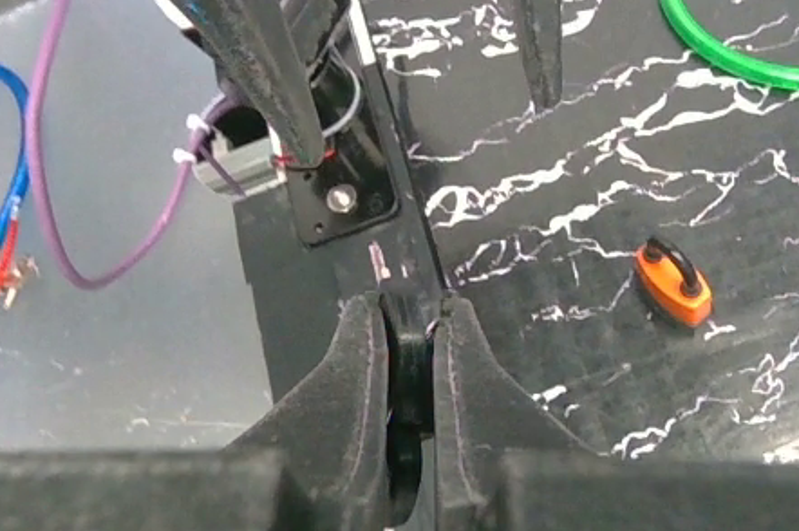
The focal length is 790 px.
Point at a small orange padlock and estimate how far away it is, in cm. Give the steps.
Position in the image: (675, 288)
Edges: (641, 248), (704, 320)
Span in pixels = sqrt((704 - 641)^2 + (320 - 248)^2) = 96 px
Actual span ≈ 4.7 cm
Distance from the camera = focal length * actual span / span in pixels = 790 * 4.7 / 96 = 38.7 cm
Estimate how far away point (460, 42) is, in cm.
54.6
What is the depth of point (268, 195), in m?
0.537
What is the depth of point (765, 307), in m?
0.412
